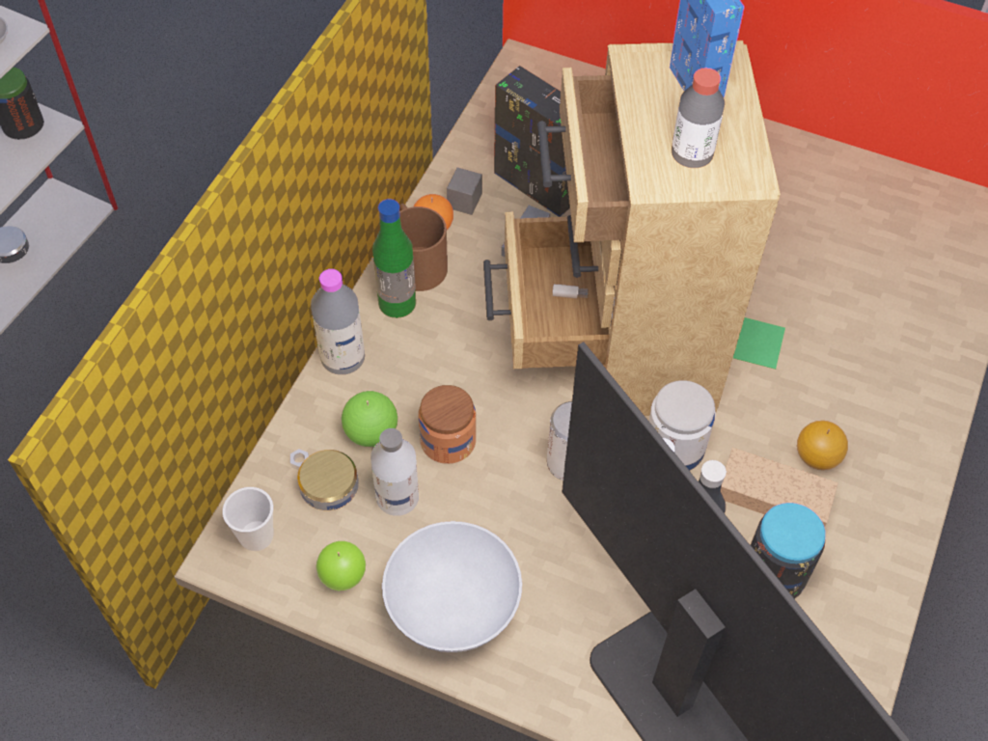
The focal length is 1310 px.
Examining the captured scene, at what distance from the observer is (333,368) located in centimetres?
197.8

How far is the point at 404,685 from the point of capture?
7.777ft

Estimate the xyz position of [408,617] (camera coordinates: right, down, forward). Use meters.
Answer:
(-0.115, 0.331, 1.756)

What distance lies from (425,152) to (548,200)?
0.648 meters

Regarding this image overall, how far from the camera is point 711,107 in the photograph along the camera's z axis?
59.16 inches

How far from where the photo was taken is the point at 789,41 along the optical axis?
214.1 cm

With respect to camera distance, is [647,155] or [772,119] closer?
[647,155]

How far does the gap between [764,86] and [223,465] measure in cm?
114.3

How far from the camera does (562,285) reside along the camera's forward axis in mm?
1934

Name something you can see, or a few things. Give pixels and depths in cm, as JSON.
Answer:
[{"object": "mug", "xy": [422, 236], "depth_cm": 210.1}, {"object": "box", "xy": [774, 485], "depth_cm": 185.1}]

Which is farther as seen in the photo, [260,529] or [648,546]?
[260,529]

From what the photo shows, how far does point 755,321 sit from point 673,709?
652 mm

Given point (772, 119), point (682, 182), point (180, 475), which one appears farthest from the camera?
point (772, 119)

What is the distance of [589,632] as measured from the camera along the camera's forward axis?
176.8cm

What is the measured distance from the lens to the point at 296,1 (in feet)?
11.032

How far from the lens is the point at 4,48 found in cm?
249.4

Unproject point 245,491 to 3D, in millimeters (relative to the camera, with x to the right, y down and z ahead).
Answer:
(-340, 166, 1793)

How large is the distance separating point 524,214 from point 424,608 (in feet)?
2.276
